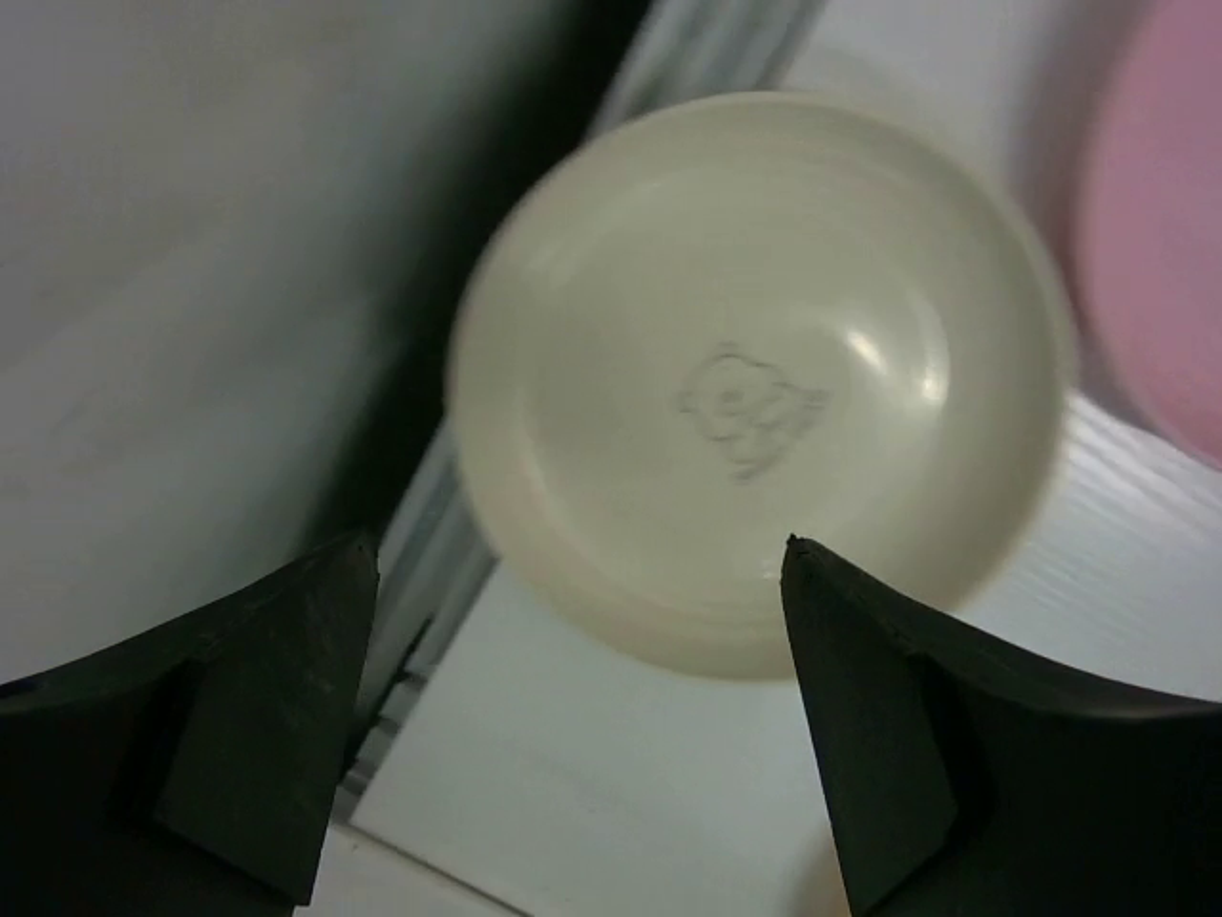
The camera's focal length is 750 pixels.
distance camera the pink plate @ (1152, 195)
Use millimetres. That's 226 mm.
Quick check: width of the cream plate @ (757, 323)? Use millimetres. Roughly 202 mm.
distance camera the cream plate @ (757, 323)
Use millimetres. Around 255 mm.
